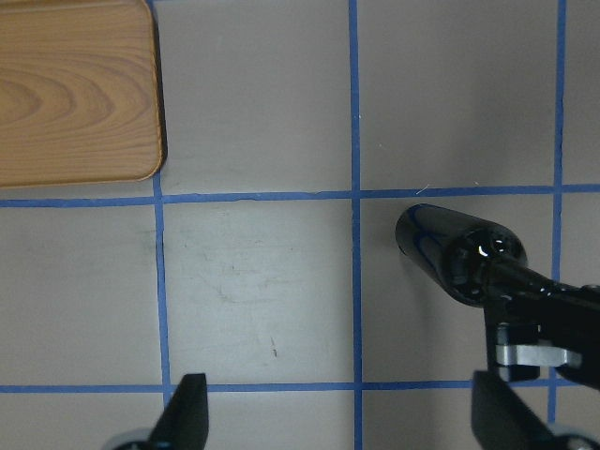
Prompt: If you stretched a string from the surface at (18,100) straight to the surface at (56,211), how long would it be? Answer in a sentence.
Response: A string stretched from the surface at (18,100) to the surface at (56,211) would measure 14.0 centimeters.

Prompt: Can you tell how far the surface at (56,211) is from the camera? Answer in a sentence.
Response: Seen from the camera, the surface at (56,211) lies at a depth of 53.2 centimeters.

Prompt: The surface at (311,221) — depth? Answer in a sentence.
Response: In this image, the depth of the surface at (311,221) is roughly 52.6 centimeters.

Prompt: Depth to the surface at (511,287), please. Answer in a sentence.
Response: In this image, the depth of the surface at (511,287) is roughly 28.1 centimeters.

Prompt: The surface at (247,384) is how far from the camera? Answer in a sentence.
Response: The surface at (247,384) has a depth from the camera of 54.3 centimeters.

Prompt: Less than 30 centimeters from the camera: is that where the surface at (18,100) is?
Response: No

